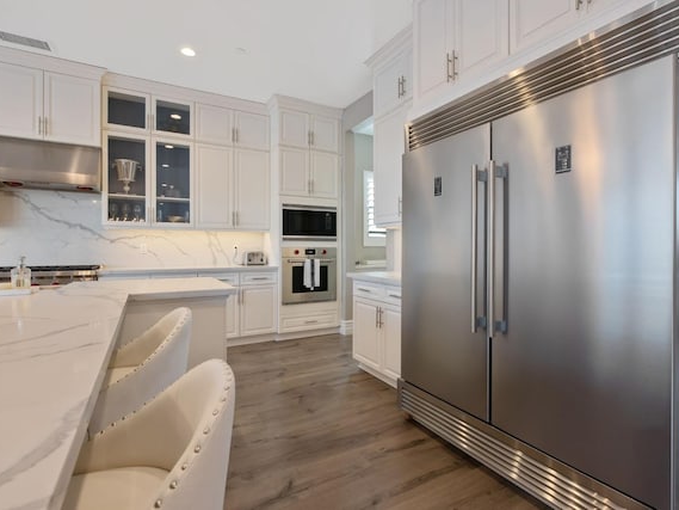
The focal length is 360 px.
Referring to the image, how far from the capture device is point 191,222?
4183 mm

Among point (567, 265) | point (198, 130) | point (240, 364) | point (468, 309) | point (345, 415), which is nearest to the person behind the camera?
point (567, 265)

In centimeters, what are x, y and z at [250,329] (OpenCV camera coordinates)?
(-103, 86, 426)

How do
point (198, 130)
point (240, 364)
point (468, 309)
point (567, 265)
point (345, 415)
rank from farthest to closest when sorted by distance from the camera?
point (198, 130)
point (240, 364)
point (345, 415)
point (468, 309)
point (567, 265)

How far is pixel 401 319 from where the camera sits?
7.99ft

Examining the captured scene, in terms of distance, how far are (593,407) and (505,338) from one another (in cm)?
43

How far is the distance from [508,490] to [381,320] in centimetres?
146

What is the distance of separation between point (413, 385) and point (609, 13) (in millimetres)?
2080

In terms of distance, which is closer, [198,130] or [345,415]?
[345,415]

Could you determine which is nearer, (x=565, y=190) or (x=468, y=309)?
(x=565, y=190)

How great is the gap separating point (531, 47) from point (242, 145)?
3479 millimetres

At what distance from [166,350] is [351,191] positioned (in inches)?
149

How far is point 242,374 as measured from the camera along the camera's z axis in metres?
3.28

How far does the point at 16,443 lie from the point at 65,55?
4.18 m

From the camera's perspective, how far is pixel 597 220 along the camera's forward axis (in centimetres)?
133

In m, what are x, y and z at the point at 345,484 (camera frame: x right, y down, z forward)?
(0.03, 1.11, 1.76)

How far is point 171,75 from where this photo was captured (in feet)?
12.5

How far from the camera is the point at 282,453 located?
2.04 meters

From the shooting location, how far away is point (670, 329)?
1.13 m

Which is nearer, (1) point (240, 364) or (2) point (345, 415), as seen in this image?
(2) point (345, 415)

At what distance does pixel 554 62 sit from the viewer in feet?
5.01

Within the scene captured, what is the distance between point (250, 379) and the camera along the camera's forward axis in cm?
316

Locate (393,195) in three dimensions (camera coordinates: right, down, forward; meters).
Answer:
(0.47, -0.51, 3.09)
